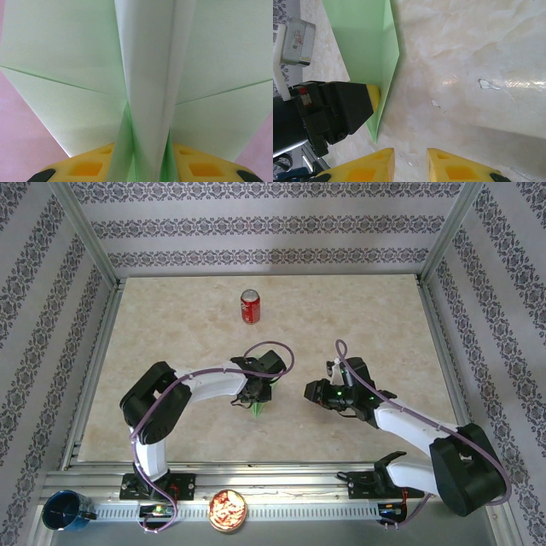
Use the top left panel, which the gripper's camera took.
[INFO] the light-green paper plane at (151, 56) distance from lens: 0.08m
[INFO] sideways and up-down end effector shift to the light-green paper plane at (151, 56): 0.00m right, 0.05m up
